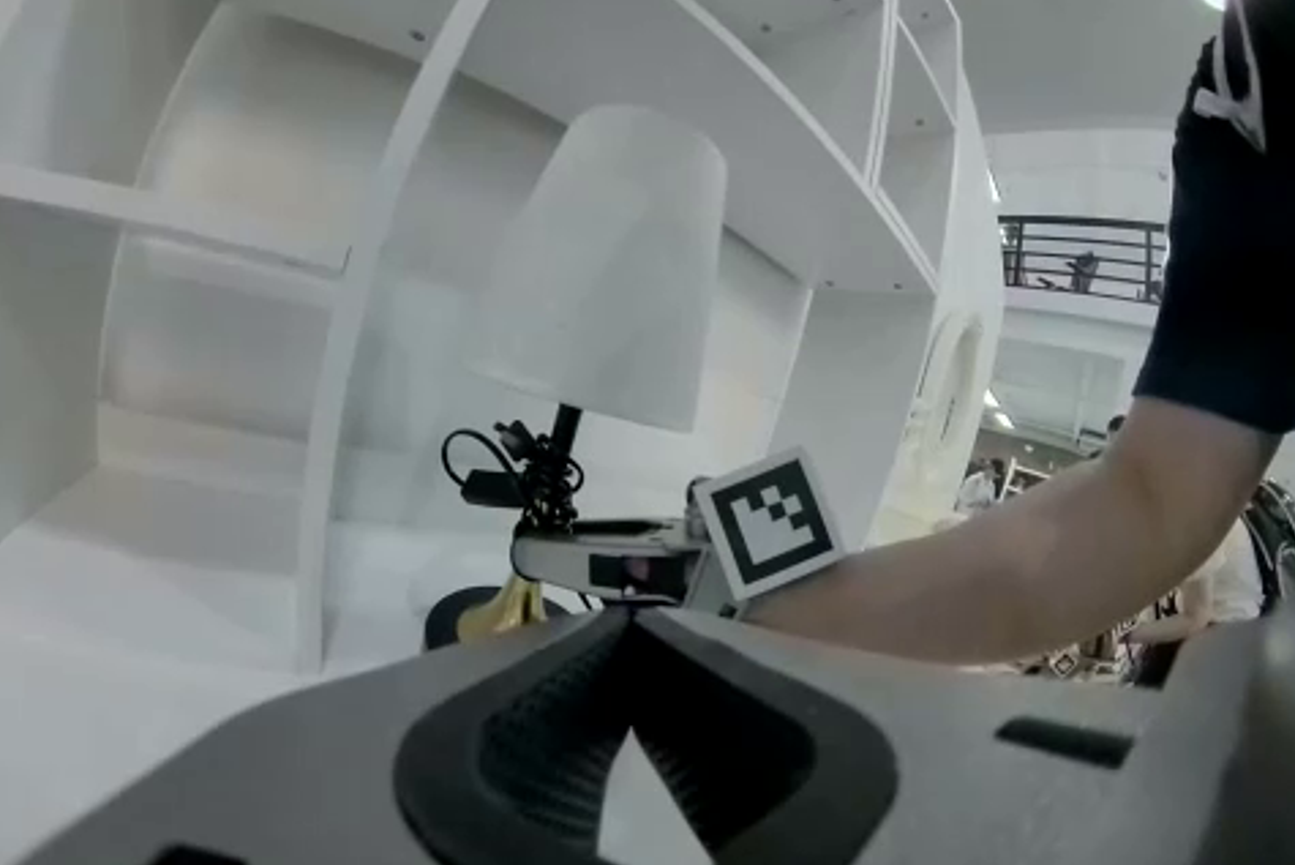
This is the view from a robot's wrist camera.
Tell me how wide the lamp shade near 606,268 is.
The true width of the lamp shade near 606,268 is 4.5 inches.
The lamp shade near 606,268 is how far from the camera?
In camera coordinates, the lamp shade near 606,268 has a depth of 7.5 inches.
